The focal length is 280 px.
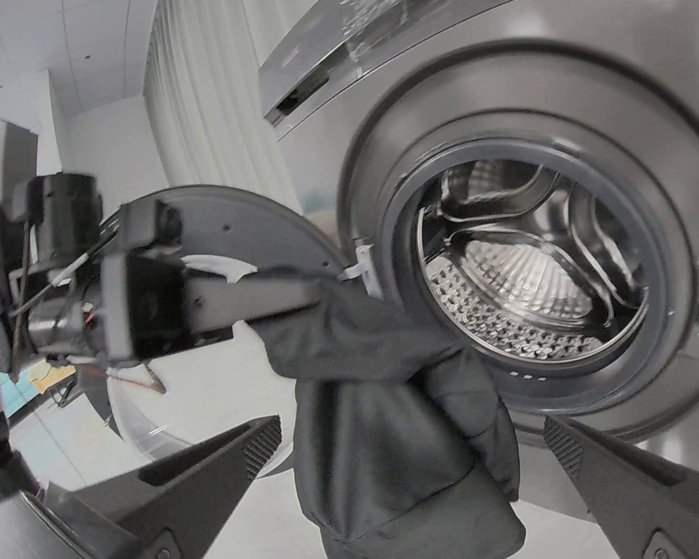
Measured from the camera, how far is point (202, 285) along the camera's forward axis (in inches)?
5.88

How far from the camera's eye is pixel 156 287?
5.46 inches

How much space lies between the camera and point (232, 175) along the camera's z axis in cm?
167.4

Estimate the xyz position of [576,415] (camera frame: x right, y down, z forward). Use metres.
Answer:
(0.260, 0.166, 0.244)

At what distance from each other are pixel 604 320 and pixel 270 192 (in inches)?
55.67

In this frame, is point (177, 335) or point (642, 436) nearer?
point (177, 335)

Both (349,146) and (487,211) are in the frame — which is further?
(487,211)

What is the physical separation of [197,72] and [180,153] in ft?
3.908

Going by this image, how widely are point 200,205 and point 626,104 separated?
16.74 inches

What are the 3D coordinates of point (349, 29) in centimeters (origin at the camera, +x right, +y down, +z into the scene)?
(-1.2, -25.0, 22.7)

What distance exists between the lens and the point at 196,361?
0.378m

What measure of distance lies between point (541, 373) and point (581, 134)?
12.59 inches

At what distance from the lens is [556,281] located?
0.473 m

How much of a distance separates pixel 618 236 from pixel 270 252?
558 millimetres

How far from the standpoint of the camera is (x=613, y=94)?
114 mm

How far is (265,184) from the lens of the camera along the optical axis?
1376mm

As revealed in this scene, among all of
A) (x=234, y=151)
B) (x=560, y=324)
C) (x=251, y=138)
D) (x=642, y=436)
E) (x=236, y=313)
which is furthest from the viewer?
(x=234, y=151)

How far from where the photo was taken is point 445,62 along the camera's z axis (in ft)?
0.625

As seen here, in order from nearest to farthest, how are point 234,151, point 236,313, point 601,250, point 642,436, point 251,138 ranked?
point 236,313 → point 642,436 → point 601,250 → point 251,138 → point 234,151

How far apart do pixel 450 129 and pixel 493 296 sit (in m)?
0.452

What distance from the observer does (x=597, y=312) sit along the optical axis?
1.415 feet

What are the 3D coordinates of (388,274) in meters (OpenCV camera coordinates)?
(0.053, -0.006, 0.386)

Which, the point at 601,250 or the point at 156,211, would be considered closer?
the point at 156,211
